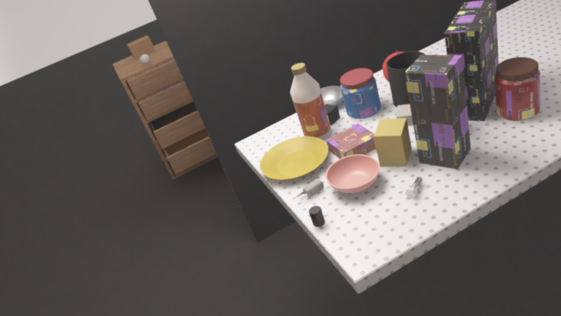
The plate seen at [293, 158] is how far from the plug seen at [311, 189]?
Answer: 149 millimeters or so.
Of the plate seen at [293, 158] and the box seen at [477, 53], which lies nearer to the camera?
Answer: The box is the nearer one.
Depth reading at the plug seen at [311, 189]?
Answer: The plug seen at [311, 189] sits about 930 millimeters away.
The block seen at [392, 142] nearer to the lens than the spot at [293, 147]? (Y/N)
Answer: Y
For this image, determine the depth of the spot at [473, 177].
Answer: Roughly 850 millimeters from the viewpoint.
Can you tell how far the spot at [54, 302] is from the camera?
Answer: Roughly 1868 millimeters.
